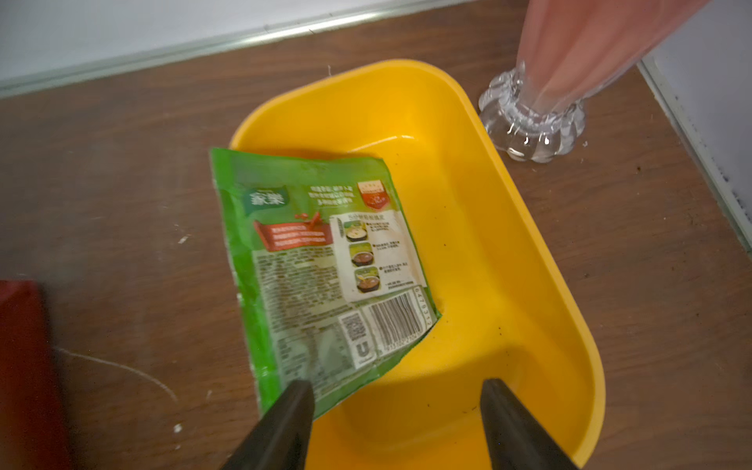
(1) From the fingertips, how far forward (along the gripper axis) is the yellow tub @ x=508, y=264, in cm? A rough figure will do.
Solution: The yellow tub @ x=508, y=264 is 10 centimeters ahead.
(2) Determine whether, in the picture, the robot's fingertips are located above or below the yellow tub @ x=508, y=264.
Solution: In the picture, the robot's fingertips are below the yellow tub @ x=508, y=264.
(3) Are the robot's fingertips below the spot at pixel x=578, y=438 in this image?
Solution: No.
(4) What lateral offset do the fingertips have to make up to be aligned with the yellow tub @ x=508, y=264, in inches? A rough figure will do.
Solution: It comes to 3 inches right.
